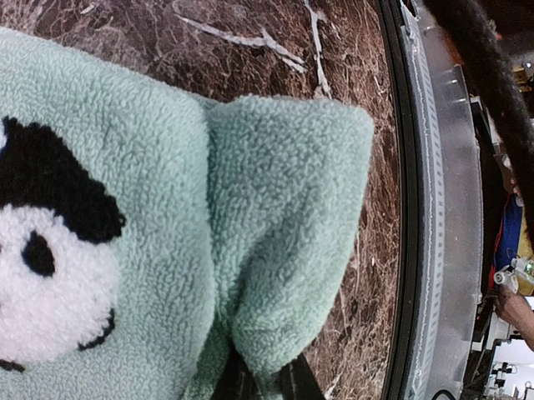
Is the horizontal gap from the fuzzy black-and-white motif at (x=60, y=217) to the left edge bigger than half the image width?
no
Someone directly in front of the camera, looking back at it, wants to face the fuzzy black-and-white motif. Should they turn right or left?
right
